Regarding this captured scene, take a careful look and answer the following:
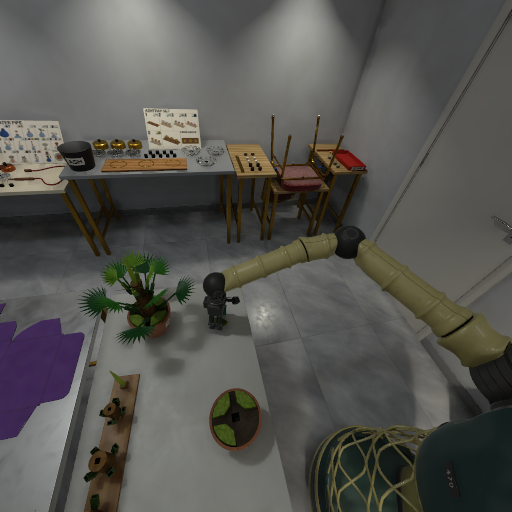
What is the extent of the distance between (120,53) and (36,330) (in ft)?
6.257

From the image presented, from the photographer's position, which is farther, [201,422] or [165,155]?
[165,155]

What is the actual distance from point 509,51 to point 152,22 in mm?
2083

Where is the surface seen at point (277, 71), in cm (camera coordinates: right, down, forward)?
(17.9, -153.5, 197.4)

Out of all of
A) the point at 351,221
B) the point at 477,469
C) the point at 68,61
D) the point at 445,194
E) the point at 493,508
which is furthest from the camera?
the point at 351,221

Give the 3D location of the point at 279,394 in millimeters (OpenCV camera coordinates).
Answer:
(149, 876, 1501)

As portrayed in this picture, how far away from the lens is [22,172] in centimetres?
176.0

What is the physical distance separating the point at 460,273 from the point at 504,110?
899mm

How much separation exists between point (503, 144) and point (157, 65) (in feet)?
7.402

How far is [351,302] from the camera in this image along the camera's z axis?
2040 millimetres

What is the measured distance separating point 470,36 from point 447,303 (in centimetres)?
164.1

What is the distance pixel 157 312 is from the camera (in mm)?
887

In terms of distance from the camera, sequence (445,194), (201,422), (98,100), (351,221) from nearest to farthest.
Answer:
(201,422) → (445,194) → (98,100) → (351,221)

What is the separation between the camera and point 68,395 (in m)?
0.732

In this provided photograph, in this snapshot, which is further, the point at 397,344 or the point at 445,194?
the point at 397,344

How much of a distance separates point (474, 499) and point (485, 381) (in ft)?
0.795

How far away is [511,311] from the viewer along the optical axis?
1264mm

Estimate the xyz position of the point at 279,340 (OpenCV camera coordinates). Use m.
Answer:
(0.173, 0.623, 1.749)

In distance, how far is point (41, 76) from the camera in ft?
5.510

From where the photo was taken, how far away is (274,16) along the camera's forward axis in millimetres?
1731

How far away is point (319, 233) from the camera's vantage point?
2662 mm

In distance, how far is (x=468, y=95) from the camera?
1.351 meters

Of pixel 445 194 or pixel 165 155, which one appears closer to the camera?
pixel 445 194
